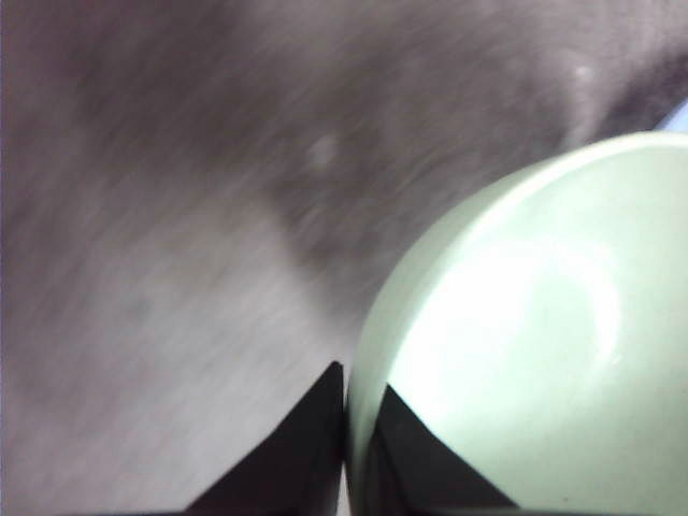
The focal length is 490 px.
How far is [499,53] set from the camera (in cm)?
20.5

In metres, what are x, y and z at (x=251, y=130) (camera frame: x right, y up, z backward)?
(-0.037, 0.047, -0.178)

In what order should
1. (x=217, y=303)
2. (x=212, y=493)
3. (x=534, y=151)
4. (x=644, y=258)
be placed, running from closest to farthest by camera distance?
(x=212, y=493) → (x=644, y=258) → (x=217, y=303) → (x=534, y=151)

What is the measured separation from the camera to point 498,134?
0.210m

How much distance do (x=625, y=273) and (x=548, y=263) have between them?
24 millimetres

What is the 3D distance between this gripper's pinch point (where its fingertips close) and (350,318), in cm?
7.7

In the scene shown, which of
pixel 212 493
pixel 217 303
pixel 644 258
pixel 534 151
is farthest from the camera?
pixel 534 151

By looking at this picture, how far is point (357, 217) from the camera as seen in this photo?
195mm

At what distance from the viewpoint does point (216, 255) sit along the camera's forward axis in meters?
0.180

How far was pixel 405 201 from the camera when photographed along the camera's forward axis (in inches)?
7.89

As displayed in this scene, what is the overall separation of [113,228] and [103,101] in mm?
42

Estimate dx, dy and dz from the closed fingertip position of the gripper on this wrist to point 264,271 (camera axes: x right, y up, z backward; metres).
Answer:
(-0.034, 0.025, -0.063)

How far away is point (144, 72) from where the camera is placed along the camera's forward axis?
0.541ft

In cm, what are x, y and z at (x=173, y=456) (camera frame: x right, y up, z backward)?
(-6.7, -7.5, -18.5)

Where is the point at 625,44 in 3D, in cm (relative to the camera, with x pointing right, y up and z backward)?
(12.5, 9.8, -22.4)

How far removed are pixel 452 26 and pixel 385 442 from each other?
172 millimetres

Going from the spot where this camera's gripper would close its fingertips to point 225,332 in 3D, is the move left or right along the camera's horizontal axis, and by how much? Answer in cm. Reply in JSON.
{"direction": "left", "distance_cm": 4.9}

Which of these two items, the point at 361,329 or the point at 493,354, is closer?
the point at 493,354

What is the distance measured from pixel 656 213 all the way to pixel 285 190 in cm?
12.1

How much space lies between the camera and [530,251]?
157 mm

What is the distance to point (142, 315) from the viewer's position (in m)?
0.175

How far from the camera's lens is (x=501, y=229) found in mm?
149

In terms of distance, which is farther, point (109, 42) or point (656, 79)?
point (656, 79)

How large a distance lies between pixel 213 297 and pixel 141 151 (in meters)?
0.057

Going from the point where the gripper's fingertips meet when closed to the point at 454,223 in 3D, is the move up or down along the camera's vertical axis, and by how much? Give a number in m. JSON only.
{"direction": "up", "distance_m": 0.037}

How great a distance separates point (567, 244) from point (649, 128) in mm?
122

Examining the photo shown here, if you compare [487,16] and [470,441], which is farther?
[487,16]
